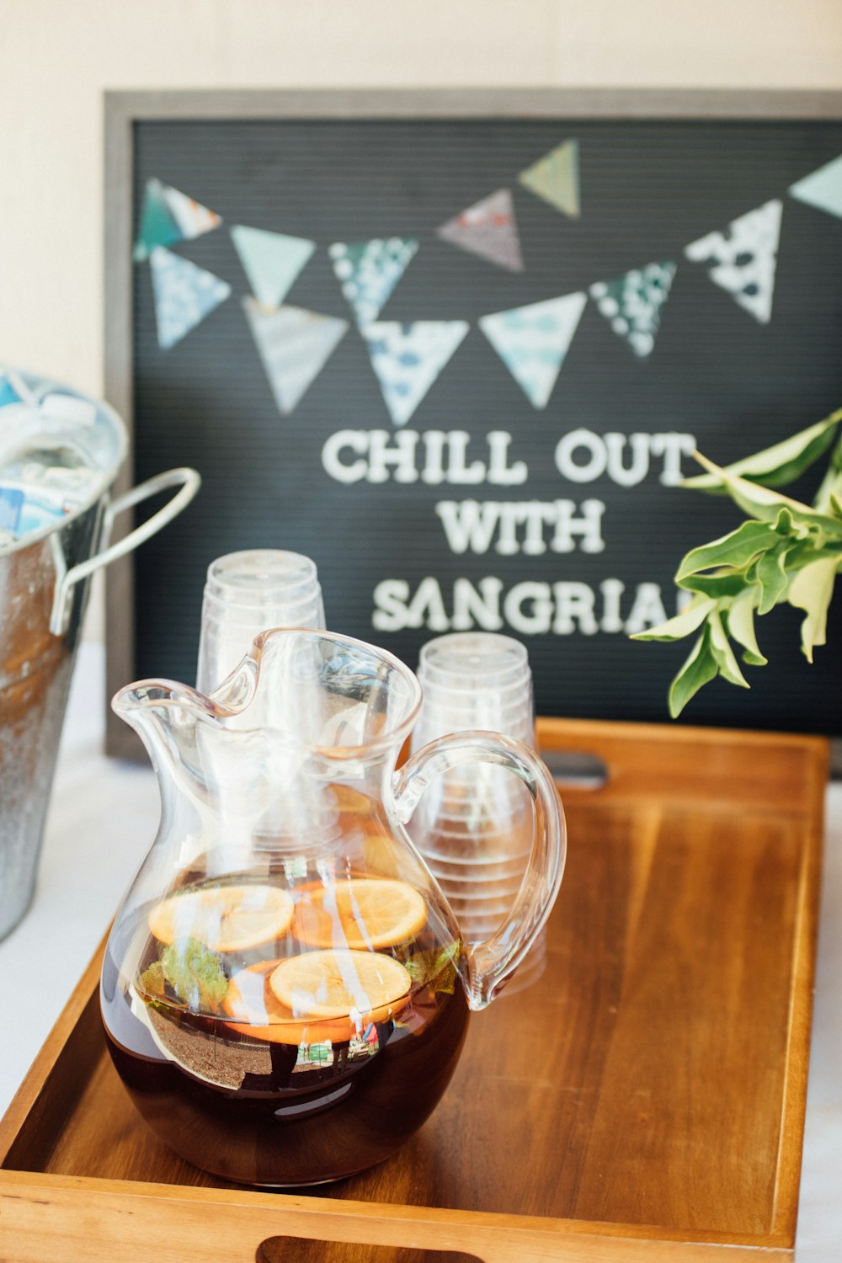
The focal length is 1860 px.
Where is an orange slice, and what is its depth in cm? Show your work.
Position in the image: (282, 1020)
Opposite edges: (225, 1000), (386, 1020)
Apparent size = sqrt((386 - 225)^2 + (1020 - 1000)^2) = 162 px
Actual size: about 6.6 cm
Distance from the camera = focal length * actual size / apparent size = 1860 * 6.6 / 162 = 75.8 cm
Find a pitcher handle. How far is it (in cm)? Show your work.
Position in the image: (541, 854)
Opposite edges: (476, 732), (519, 962)
Apparent size = sqrt((519 - 476)^2 + (962 - 732)^2) = 234 px
Actual size: about 10.3 cm
Distance from the camera = focal length * actual size / apparent size = 1860 * 10.3 / 234 = 81.9 cm
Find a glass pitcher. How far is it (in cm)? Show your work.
Position in the image: (302, 917)
Opposite edges: (272, 1182), (328, 633)
Apparent size = sqrt((328 - 272)^2 + (1182 - 633)^2) = 552 px
Actual size: about 23.4 cm
Distance from the camera = focal length * actual size / apparent size = 1860 * 23.4 / 552 = 78.8 cm
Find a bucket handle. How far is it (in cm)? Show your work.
Position in the image: (129, 540)
Opposite edges: (50, 629), (189, 469)
Apparent size = sqrt((189 - 50)^2 + (629 - 469)^2) = 212 px
Actual size: about 11.4 cm
Distance from the camera = focal length * actual size / apparent size = 1860 * 11.4 / 212 = 100.0 cm
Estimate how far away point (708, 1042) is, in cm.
92.6
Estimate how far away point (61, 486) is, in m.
1.005
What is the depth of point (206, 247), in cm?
119.7
